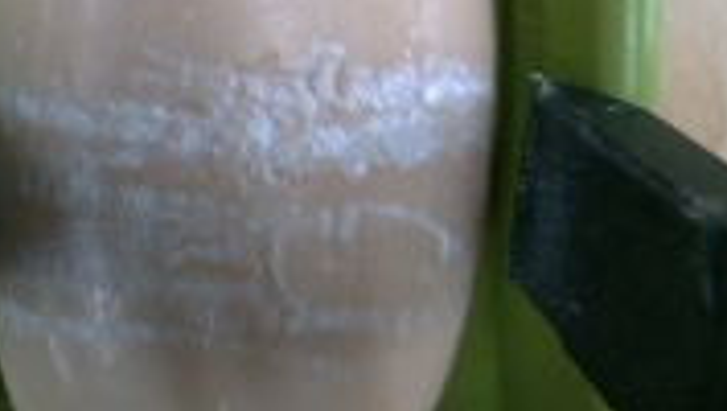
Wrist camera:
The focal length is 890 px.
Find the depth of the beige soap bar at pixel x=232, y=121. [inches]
approx. 2.9 in

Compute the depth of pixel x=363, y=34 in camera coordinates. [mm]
approx. 76 mm

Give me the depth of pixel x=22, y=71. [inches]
approx. 2.9 in

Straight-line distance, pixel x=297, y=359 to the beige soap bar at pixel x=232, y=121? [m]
approx. 0.023 m

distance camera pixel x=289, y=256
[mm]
approx. 80 mm

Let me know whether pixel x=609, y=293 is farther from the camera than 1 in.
yes

